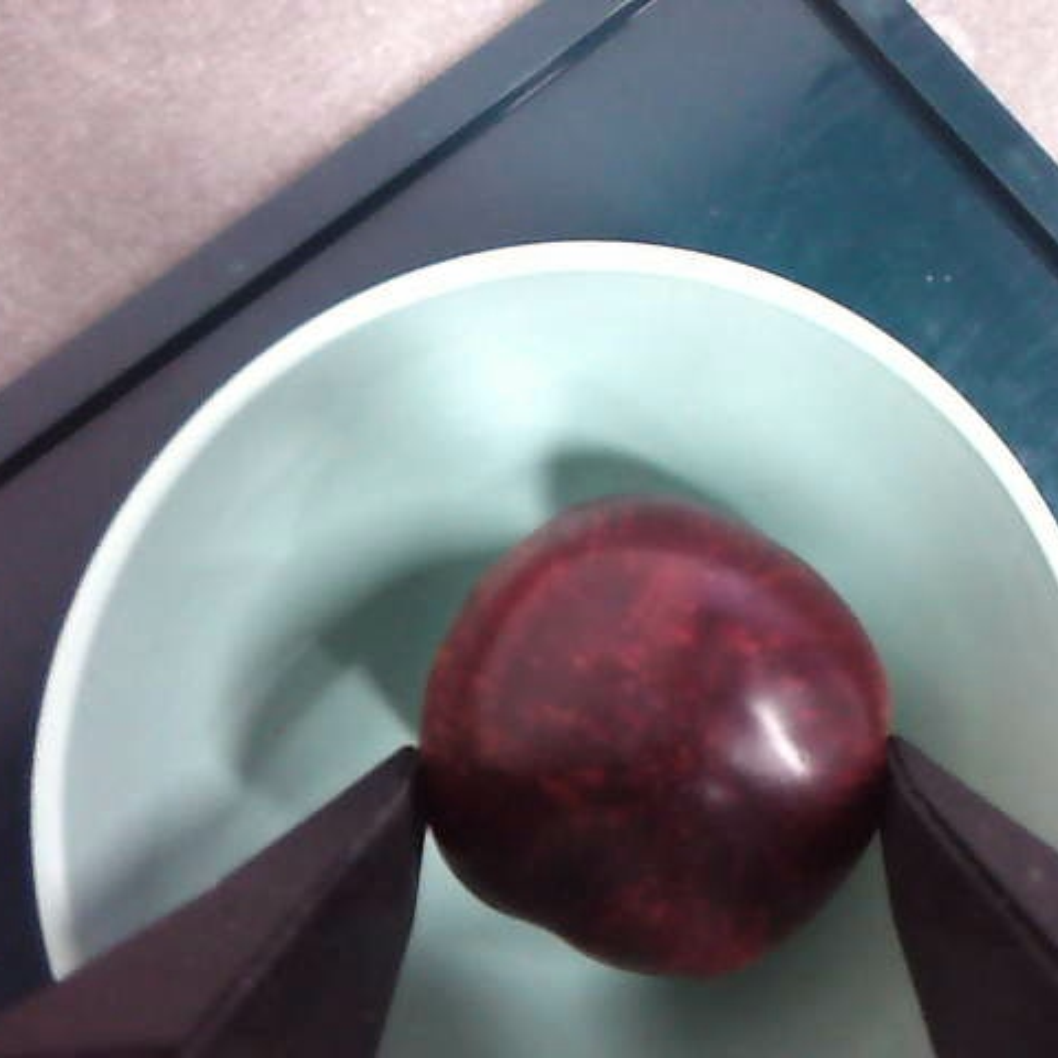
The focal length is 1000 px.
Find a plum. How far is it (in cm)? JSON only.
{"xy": [660, 735], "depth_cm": 10.4}
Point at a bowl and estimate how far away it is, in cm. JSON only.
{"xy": [267, 554], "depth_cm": 13.5}
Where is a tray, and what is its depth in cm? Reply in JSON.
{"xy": [926, 199], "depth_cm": 19.8}
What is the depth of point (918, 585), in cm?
14.4
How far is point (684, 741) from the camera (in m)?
0.104
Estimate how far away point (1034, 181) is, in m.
0.198
